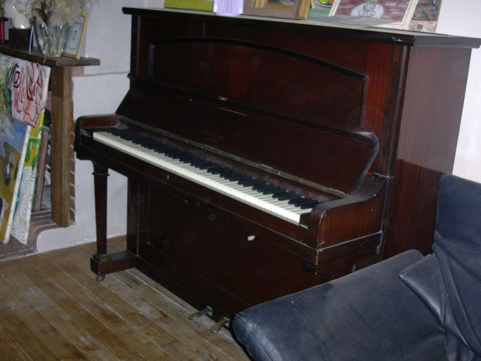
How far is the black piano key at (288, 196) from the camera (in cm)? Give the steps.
Endpoints: (273, 197), (300, 194)
Physical size ≈ 8.3 cm
Size in the image = √((300 - 273)² + (197 - 194)²) = 27 px
Focal length ≈ 620 px
Distance = focal length · physical size / size in the image = 620 · 8.3 / 27 = 190.6 cm
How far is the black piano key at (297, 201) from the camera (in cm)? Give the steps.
Endpoints: (287, 202), (304, 199)
Physical size ≈ 5.2 cm
Size in the image = √((304 - 287)² + (202 - 199)²) = 17 px
Distance = focal length · physical size / size in the image = 620 · 5.2 / 17 = 189.6 cm
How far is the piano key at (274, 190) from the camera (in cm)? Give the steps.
Endpoints: (260, 191), (285, 189)
Physical size ≈ 7.7 cm
Size in the image = √((285 - 260)² + (191 - 189)²) = 25 px
Distance = focal length · physical size / size in the image = 620 · 7.7 / 25 = 191.0 cm
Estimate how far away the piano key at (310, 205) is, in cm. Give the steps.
Endpoints: (299, 206), (320, 202)
Physical size ≈ 6.3 cm
Size in the image = √((320 - 299)² + (206 - 202)²) = 21 px
Distance = focal length · physical size / size in the image = 620 · 6.3 / 21 = 186.0 cm
